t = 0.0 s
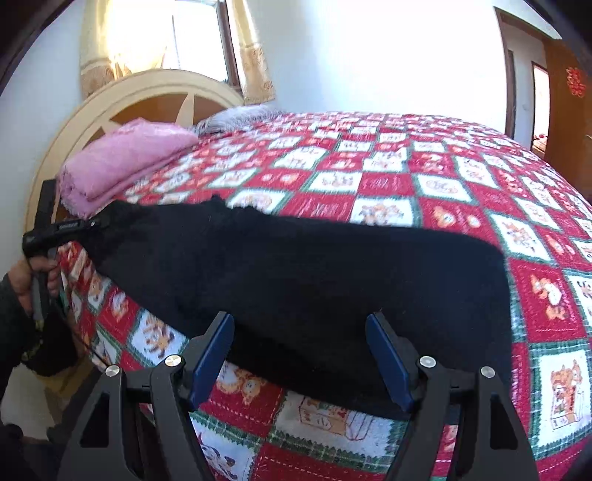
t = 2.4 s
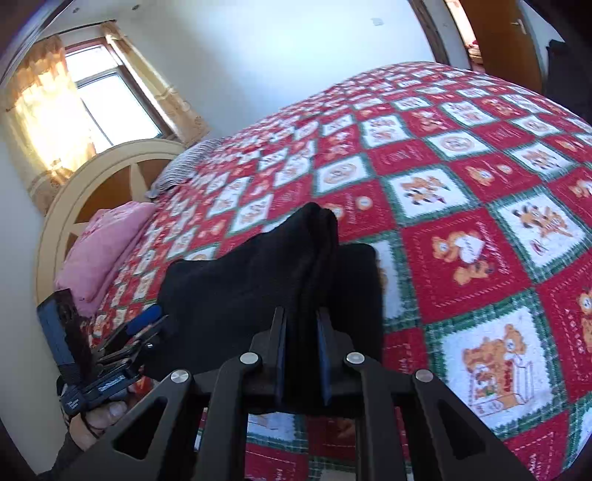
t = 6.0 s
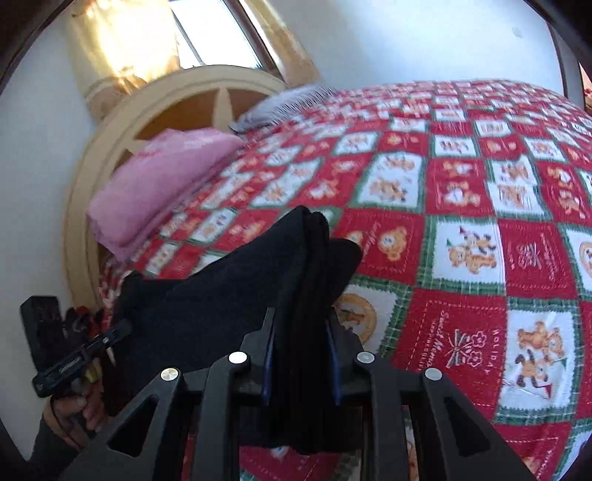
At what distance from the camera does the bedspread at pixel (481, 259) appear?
15.0 cm.
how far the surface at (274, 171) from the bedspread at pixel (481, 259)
40.7 cm.
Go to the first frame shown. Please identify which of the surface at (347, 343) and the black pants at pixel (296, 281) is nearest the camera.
The surface at (347, 343).
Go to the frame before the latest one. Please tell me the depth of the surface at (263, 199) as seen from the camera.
40.5 cm.
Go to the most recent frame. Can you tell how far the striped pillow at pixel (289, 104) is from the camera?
97.1 cm.
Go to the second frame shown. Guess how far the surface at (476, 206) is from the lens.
16.9 cm.
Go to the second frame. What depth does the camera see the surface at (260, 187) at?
45.8 cm.
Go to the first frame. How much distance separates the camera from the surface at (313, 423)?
11.2 cm.
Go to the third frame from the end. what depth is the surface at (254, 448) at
10.5 cm.
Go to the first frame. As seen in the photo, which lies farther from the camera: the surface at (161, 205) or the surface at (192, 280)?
The surface at (161, 205).
